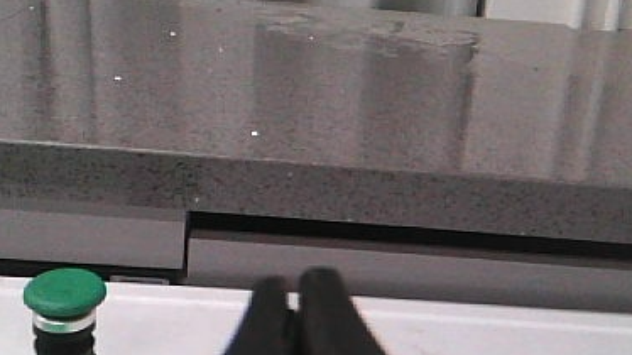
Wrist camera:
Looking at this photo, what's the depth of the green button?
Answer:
Measured from the camera, the green button is 0.397 meters away.
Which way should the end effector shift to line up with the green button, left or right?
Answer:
The green button lies to the gripper's left.
